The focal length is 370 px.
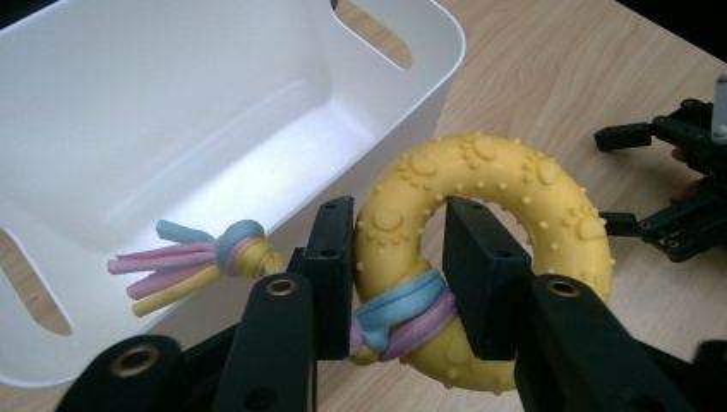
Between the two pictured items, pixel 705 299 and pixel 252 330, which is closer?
pixel 252 330

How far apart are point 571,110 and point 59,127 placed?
42.2 centimetres

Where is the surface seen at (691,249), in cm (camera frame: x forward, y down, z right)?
(25.2, 2.9, 22.4)

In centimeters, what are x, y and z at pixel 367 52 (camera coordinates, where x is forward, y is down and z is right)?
(28.0, -11.6, 0.3)

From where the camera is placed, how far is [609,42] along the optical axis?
401 millimetres

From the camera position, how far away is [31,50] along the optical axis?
204 millimetres

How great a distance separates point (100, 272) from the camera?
27.8cm

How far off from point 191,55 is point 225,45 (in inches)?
1.13

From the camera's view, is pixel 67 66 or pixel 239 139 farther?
pixel 239 139

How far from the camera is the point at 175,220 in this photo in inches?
12.01

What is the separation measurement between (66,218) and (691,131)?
0.469m

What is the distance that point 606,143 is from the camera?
0.334 m

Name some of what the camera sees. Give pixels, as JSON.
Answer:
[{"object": "yellow knobbly ring toy", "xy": [504, 206]}]

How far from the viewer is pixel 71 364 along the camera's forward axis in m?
0.151

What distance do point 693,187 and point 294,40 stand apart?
33.6 centimetres

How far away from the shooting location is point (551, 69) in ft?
1.259

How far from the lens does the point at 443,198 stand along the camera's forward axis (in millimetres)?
97
